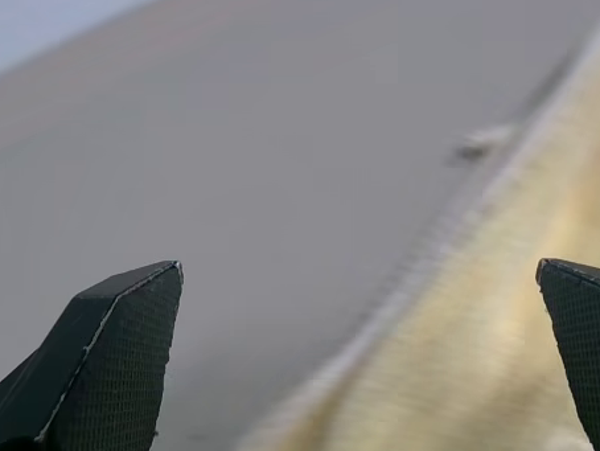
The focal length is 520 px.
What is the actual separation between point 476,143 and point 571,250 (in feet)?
0.299

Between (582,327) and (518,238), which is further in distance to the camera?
(518,238)

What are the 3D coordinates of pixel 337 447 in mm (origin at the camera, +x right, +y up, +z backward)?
(12, -68, -157)

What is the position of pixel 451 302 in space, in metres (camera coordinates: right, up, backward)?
(0.053, -0.027, -0.181)

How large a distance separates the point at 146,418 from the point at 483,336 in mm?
119

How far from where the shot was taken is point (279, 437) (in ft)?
0.539

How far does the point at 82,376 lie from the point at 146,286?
0.024 meters

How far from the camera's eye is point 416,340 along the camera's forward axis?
0.174 m

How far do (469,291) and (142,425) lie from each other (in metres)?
0.131

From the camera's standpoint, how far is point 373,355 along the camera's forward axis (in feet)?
0.582

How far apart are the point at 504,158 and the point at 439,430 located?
137 millimetres

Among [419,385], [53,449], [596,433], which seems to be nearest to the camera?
[53,449]

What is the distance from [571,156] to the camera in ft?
0.739

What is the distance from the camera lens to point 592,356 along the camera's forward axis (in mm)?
83

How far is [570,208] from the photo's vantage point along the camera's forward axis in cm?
20.2

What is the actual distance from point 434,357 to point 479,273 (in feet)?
0.127

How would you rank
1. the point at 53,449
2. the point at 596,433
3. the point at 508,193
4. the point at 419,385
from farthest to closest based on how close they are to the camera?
the point at 508,193 → the point at 419,385 → the point at 596,433 → the point at 53,449

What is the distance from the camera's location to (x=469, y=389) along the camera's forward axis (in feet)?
0.517

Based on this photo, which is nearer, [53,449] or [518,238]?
[53,449]

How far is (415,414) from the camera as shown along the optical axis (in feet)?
0.511

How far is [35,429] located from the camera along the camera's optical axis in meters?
0.058

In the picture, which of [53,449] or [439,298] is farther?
[439,298]

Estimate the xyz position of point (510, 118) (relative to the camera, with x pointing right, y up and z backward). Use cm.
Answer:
(11.1, 5.6, -27.0)
